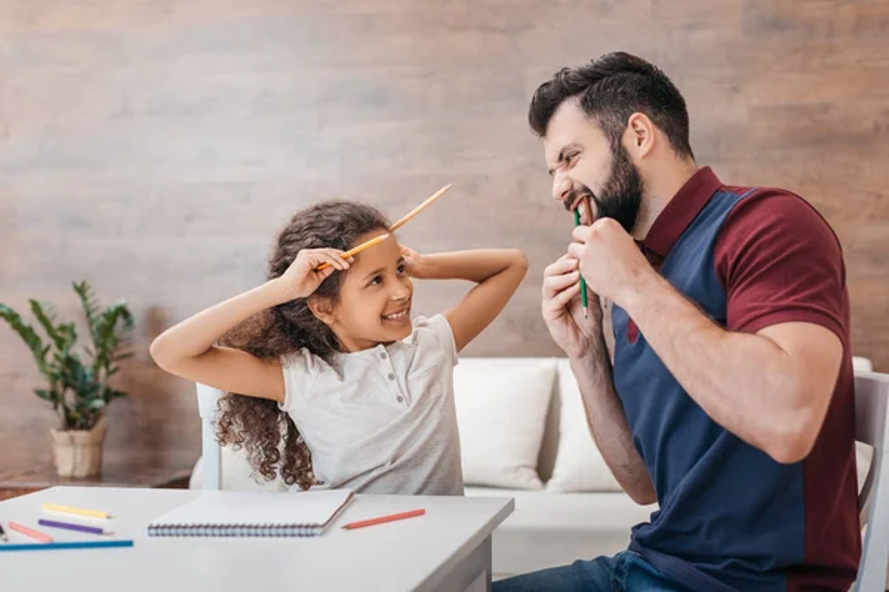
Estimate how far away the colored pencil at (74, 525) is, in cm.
147.1
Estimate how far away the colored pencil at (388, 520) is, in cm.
147.5
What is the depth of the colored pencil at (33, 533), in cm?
143.7
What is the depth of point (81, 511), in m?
1.548
